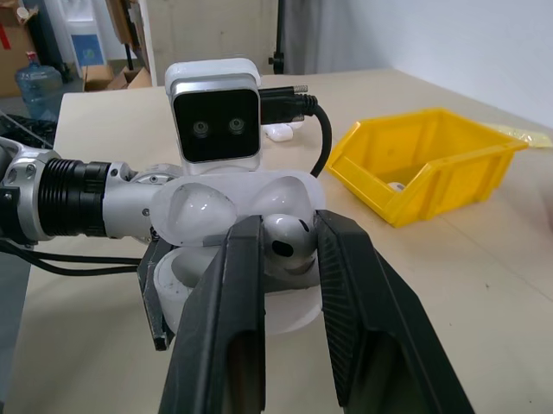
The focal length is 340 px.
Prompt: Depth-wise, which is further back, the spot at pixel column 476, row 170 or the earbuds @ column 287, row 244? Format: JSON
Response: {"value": "spot at pixel column 476, row 170"}

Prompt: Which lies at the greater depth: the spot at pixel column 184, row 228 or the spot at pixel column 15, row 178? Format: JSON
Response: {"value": "spot at pixel column 15, row 178"}

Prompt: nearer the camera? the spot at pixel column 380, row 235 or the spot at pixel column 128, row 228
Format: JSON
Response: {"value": "spot at pixel column 128, row 228"}

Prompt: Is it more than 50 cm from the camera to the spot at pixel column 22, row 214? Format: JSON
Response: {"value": false}

